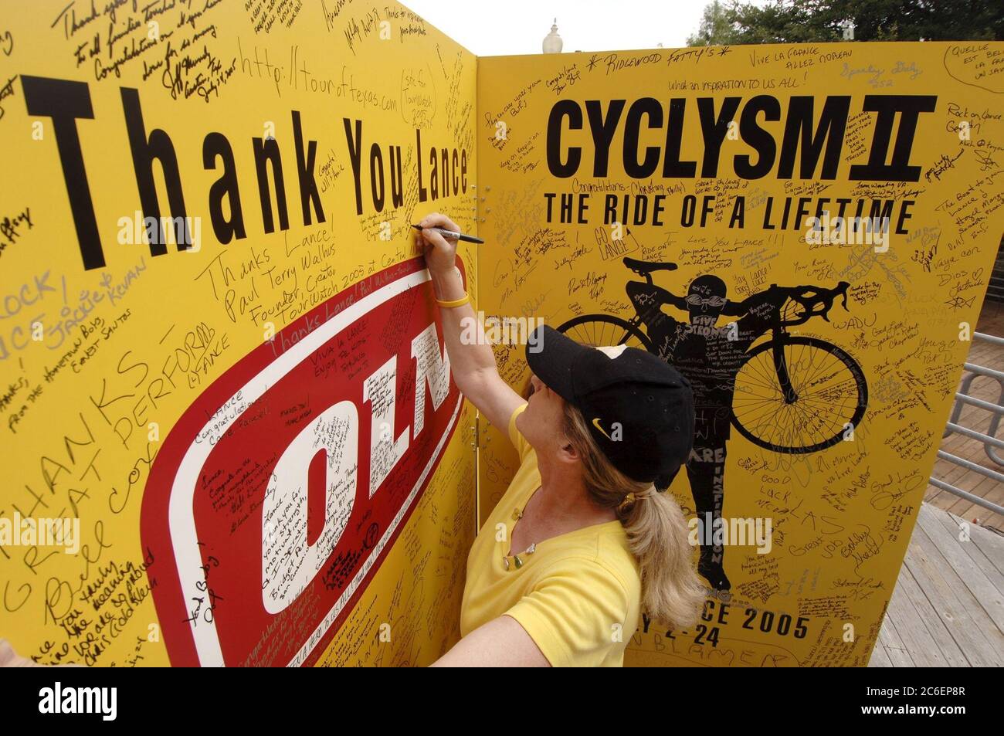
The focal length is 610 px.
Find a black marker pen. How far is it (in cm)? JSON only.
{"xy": [452, 234], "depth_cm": 106.5}
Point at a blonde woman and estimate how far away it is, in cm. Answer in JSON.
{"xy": [569, 494], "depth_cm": 95.6}
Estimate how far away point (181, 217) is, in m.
0.570
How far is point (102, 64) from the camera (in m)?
0.499
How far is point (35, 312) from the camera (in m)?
0.474
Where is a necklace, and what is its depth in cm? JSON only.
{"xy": [529, 551], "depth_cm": 96.8}
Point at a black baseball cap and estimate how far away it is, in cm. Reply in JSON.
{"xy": [621, 401], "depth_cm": 85.9}
